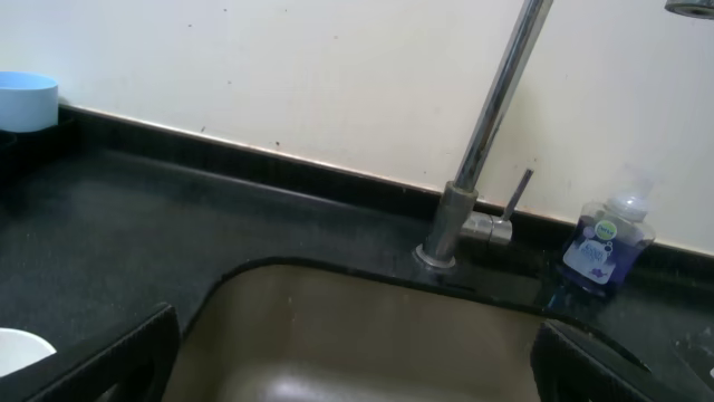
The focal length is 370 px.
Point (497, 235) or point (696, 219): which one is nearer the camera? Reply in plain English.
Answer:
Between point (497, 235) and point (696, 219), the one more in the foreground is point (497, 235).
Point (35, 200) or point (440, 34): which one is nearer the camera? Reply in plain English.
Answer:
Between point (35, 200) and point (440, 34), the one more in the foreground is point (35, 200).
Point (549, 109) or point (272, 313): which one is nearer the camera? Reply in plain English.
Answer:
Between point (549, 109) and point (272, 313), the one more in the foreground is point (272, 313).
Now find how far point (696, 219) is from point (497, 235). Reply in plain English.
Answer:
Point (696, 219) lies at a distance from point (497, 235) of about 0.356m.
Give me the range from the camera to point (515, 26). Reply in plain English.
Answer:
In camera coordinates, point (515, 26) has a depth of 0.344m.
